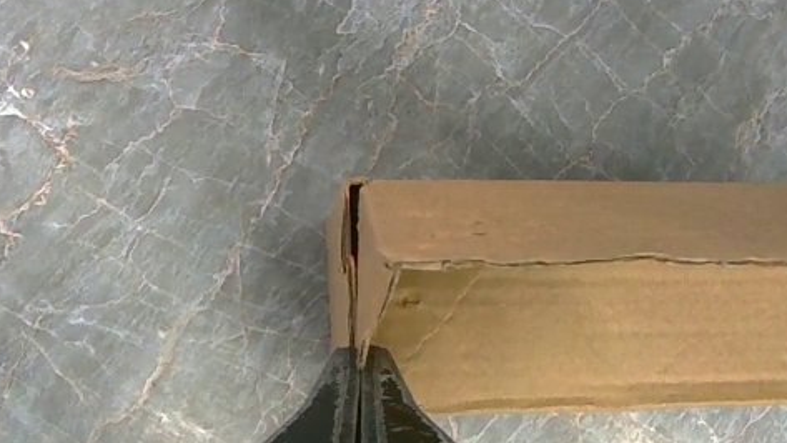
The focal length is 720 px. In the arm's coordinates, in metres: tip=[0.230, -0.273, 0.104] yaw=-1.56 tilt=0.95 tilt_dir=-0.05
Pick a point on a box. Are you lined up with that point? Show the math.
Box: at (719, 310)
Going straight down, the gripper lands at: (338, 349)
Offset right in the image ≈ 0.079 m
Offset up in the image ≈ 0.011 m
Image right, in the arm's axes = (cos(yaw), sin(yaw)) = (cos(-1.56), sin(-1.56)) = (0.011, -1.000)
Image up, in the arm's axes = (-sin(yaw), cos(yaw)) = (1.000, 0.011)
Move = offset right · image right + offset up · image up = 0.079 · (0.011, -1.000) + 0.011 · (1.000, 0.011) = (0.012, -0.079) m
New position = tip + move = (0.230, -0.273) + (0.012, -0.079) = (0.242, -0.352) m
Distance to move = √(0.012² + (-0.079)²) = 0.080 m
Lined up (within 0.02 m)? 0.080 ≥ 0.02, so no
